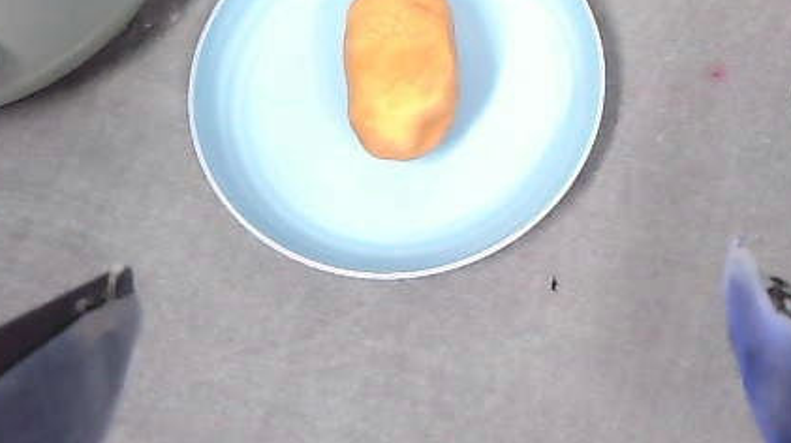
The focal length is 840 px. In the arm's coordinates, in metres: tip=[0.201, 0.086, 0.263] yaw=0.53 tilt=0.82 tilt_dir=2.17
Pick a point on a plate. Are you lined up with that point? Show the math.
Plate: at (346, 213)
Spot straight below the gripper: (473, 441)
Offset right in the image: about -0.059 m
Offset up in the image: about 0.099 m
Image right, in the arm's axes = (cos(yaw), sin(yaw)) = (cos(0.53), sin(0.53)) = (0.863, 0.506)
Image up, in the arm's axes = (-sin(yaw), cos(yaw)) = (-0.506, 0.863)
Move = offset right * image right + offset up * image up = -0.059 * (0.863, 0.506) + 0.099 * (-0.506, 0.863) = (-0.101, 0.056) m
Goal = tip + move = (0.201, 0.086) + (-0.101, 0.056) = (0.100, 0.142) m
Distance to move = sqrt((-0.101)^2 + 0.056^2) = 0.115 m
Lined up (within 0.02 m)? 0.115 >= 0.02, so no
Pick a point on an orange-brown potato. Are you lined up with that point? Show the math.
Orange-brown potato: at (401, 55)
Spot straight below the gripper: (473, 441)
Offset right in the image: about -0.029 m
Offset up in the image: about 0.153 m
Image right, in the arm's axes = (cos(yaw), sin(yaw)) = (cos(0.53), sin(0.53)) = (0.863, 0.506)
Image up, in the arm's axes = (-sin(yaw), cos(yaw)) = (-0.506, 0.863)
Move = offset right * image right + offset up * image up = -0.029 * (0.863, 0.506) + 0.153 * (-0.506, 0.863) = (-0.102, 0.117) m
Goal = tip + move = (0.201, 0.086) + (-0.102, 0.117) = (0.099, 0.203) m
Distance to move = sqrt((-0.102)^2 + 0.117^2) = 0.155 m
Lined up (within 0.02 m)? 0.155 >= 0.02, so no
